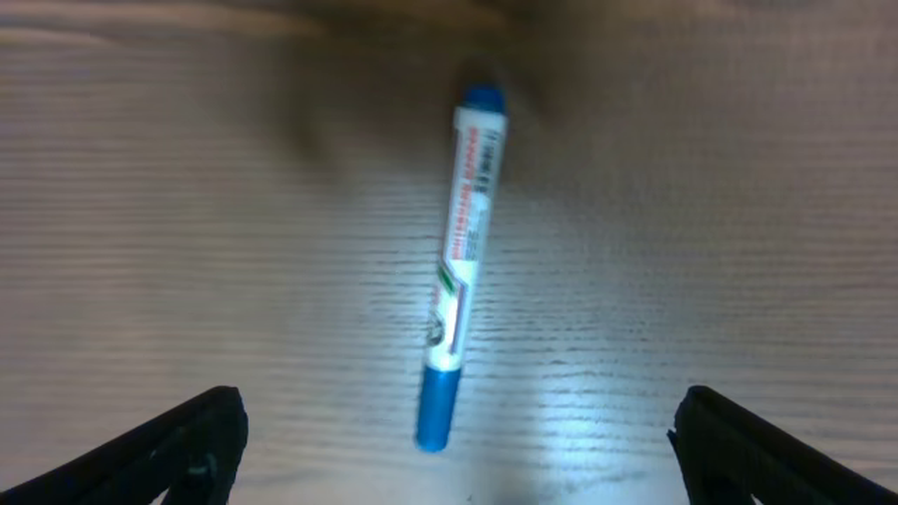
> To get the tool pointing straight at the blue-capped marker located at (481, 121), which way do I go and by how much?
0.4 inches to the right, 1.8 inches up
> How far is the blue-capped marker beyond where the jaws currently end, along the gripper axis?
3.0 inches
